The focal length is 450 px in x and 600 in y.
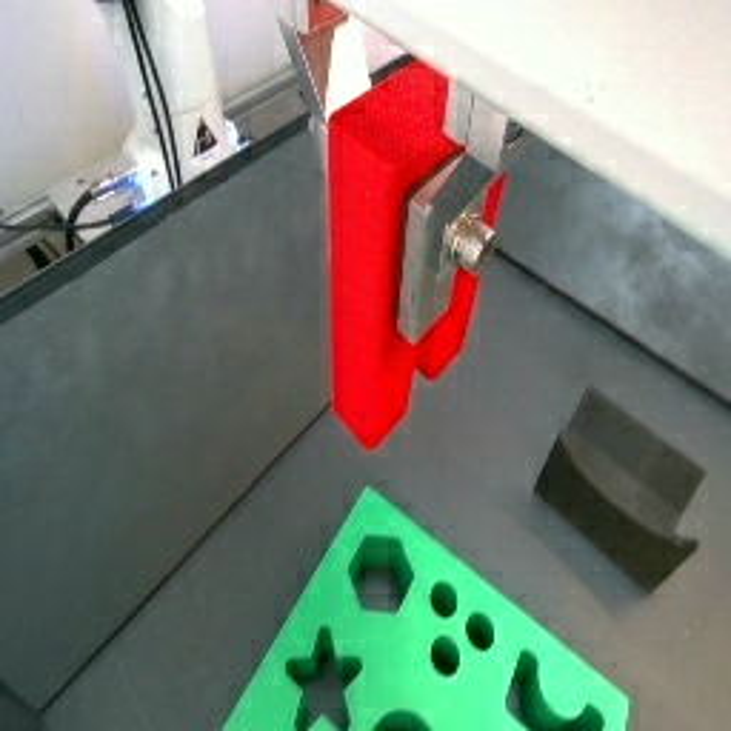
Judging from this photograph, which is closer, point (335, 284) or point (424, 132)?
point (424, 132)

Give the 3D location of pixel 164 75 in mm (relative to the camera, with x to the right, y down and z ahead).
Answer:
(-228, -260, 524)

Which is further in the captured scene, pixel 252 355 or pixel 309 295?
pixel 309 295

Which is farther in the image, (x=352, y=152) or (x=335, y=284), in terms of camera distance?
(x=335, y=284)

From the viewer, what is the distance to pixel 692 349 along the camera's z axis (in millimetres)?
522

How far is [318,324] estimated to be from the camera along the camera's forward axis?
498 mm

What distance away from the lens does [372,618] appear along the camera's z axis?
34.6cm

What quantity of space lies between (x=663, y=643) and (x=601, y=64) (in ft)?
1.456

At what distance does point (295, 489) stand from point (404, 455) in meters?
0.117

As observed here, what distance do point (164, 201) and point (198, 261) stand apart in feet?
0.190

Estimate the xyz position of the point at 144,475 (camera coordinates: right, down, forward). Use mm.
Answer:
(-189, 71, 396)

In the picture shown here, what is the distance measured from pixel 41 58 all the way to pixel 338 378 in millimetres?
777

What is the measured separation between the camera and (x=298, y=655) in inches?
13.08

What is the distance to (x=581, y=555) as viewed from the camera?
0.423m

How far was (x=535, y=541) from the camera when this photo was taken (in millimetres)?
431

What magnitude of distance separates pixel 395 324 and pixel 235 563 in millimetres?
335

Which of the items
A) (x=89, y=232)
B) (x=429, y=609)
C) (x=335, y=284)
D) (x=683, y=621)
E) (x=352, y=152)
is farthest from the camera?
(x=89, y=232)

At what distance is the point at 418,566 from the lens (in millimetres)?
367

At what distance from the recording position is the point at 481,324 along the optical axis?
22.68 inches

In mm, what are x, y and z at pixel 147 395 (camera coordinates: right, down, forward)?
(-188, 18, 398)

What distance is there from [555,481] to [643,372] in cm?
20.6

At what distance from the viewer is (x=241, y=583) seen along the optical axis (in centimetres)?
40.9

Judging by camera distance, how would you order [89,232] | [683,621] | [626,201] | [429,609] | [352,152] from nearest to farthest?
1. [352,152]
2. [429,609]
3. [683,621]
4. [626,201]
5. [89,232]
